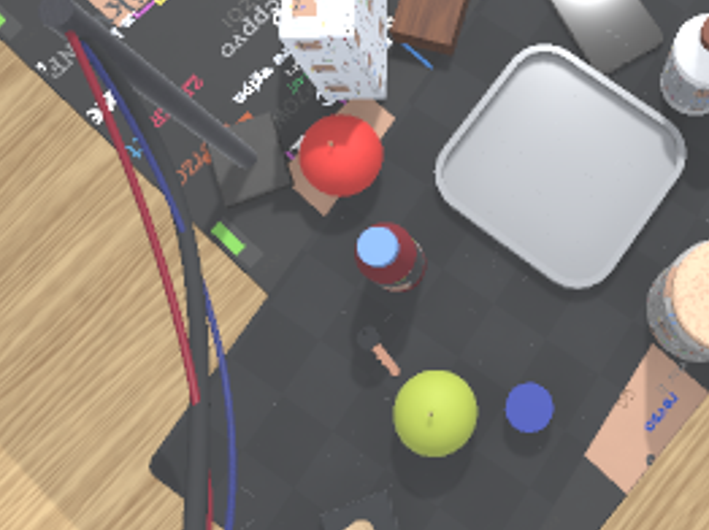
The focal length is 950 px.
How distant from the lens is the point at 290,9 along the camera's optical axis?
0.727 m

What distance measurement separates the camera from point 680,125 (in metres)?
0.818

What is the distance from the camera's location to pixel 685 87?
75.7cm

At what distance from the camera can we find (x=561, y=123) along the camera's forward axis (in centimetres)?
83.7

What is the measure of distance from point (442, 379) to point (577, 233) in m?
0.175

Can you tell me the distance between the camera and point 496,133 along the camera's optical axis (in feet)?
2.778

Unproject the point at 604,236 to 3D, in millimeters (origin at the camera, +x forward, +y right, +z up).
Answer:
(817, 219, 23)

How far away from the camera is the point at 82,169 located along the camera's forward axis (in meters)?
1.826

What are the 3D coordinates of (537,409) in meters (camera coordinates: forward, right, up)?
(0.788, 0.150, -0.119)

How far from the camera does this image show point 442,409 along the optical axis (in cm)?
76.8

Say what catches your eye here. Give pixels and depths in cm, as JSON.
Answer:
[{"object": "bottle", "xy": [391, 258], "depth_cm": 73.3}, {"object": "tray", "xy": [561, 166], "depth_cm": 83.2}]

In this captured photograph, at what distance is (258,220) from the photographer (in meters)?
0.882
